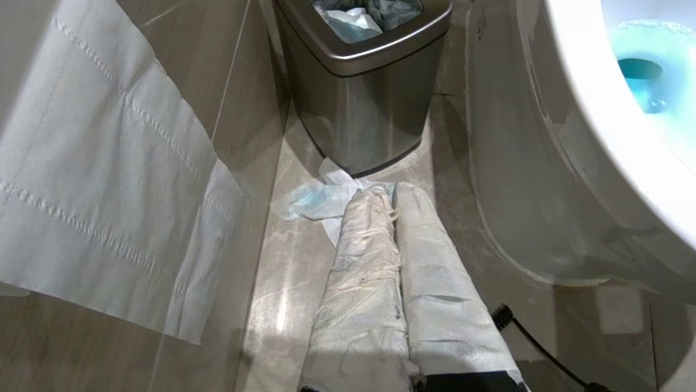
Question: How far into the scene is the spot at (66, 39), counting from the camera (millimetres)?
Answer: Maybe 147 millimetres.

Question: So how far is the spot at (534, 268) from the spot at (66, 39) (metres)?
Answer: That's roughly 0.717 metres.

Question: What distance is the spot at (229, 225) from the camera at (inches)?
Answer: Maybe 11.6 inches.

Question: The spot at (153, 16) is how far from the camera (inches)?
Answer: It's 14.4 inches away.

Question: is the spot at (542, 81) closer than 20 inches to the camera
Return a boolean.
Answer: true

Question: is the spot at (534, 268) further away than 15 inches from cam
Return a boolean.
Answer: true

